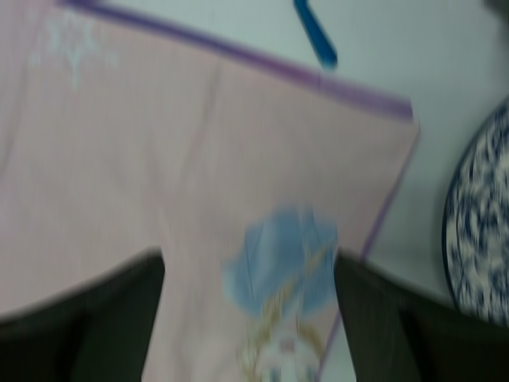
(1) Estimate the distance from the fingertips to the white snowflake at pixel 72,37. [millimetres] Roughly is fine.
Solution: 218 mm
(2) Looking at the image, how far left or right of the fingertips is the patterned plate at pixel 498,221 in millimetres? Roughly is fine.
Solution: right by 156 mm
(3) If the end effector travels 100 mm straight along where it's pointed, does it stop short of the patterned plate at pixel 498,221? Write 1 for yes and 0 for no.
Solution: 0
